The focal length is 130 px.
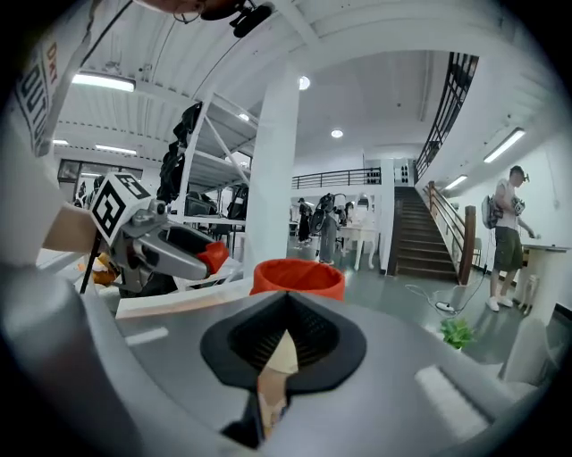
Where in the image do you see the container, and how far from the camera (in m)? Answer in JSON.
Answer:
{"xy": [298, 278], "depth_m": 0.336}

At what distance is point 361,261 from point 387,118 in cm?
573.0

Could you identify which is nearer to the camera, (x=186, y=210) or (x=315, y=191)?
(x=186, y=210)

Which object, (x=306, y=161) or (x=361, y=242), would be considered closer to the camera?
(x=361, y=242)

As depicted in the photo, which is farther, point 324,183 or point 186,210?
point 324,183

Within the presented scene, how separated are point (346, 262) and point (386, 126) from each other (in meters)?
6.00

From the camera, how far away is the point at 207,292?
0.42 m

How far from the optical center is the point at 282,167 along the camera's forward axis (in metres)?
0.95

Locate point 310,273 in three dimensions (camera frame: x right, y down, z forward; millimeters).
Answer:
(55, 125, 329)

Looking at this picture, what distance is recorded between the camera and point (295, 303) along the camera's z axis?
0.308ft

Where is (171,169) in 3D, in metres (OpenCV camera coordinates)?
(-0.660, -0.312, 0.582)

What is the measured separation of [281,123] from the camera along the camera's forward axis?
2.953ft

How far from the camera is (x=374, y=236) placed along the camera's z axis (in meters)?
2.31

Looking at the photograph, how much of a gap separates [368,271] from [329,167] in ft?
19.06

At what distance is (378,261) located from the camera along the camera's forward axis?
2.81 metres

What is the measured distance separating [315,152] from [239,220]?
7136 millimetres

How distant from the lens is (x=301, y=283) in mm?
333

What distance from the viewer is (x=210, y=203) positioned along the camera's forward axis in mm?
1312
